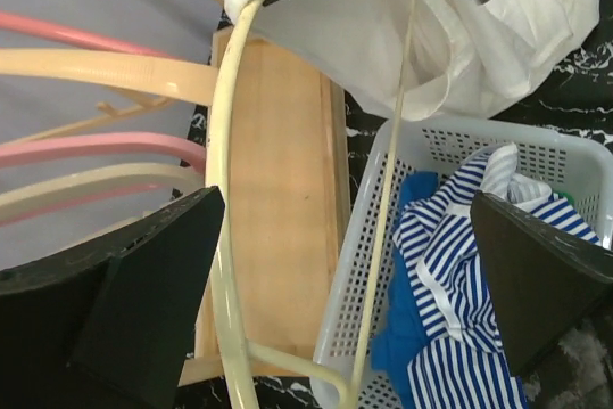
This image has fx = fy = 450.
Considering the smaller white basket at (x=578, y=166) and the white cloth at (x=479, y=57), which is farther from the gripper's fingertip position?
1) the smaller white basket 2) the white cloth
1
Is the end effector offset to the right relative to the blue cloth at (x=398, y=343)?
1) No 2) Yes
1
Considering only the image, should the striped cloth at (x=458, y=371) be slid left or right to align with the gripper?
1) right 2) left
2
